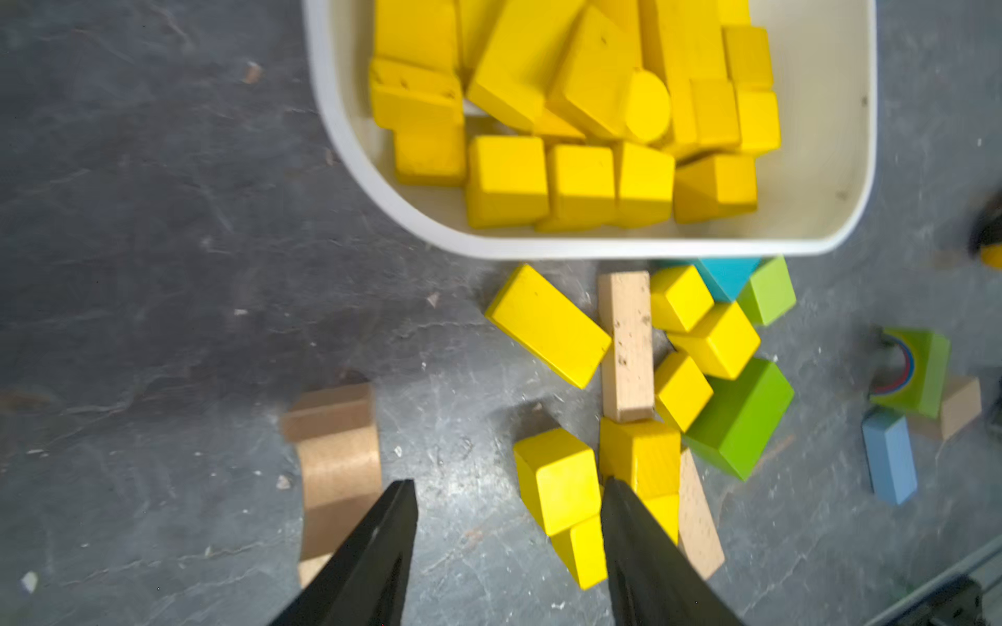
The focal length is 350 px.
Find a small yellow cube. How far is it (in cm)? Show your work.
Location: (722, 342)
Edges: (702, 319), (738, 376)
Apparent size = sqrt((738 - 702)^2 + (376 - 319)^2) = 67 px
Real size: about 3.5 cm
Depth = focal length * real size / apparent size = 350 * 3.5 / 67 = 18.3 cm
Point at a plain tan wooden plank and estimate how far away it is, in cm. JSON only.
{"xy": [624, 290], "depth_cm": 18.4}
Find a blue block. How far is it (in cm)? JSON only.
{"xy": [885, 426], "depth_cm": 26.8}
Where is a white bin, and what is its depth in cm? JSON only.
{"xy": [815, 179], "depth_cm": 18.4}
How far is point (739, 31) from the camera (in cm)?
18.4
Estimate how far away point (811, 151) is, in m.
0.187
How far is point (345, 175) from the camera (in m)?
0.152
